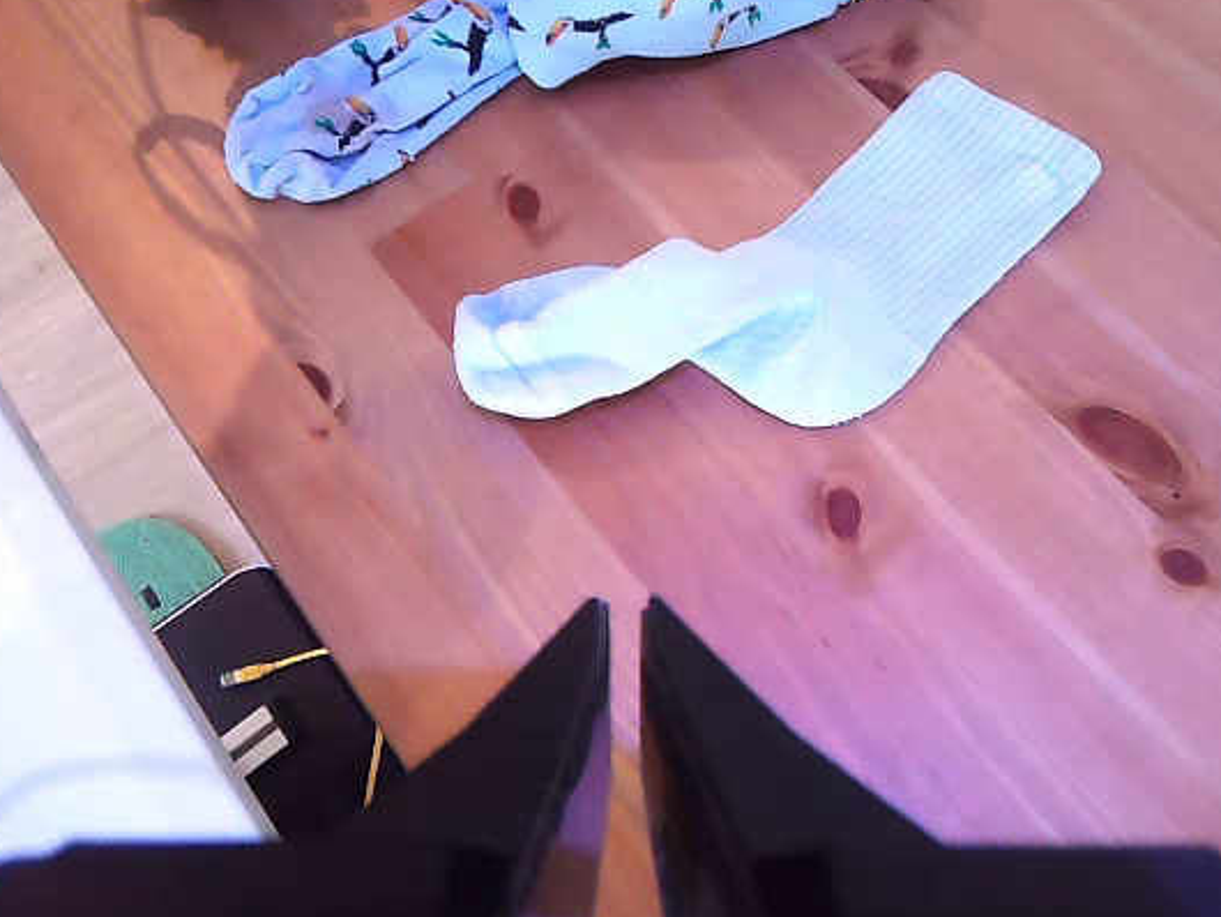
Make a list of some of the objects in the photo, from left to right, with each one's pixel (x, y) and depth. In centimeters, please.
green round object: [164, 565], 112.5 cm
white sock: [821, 319], 33.2 cm

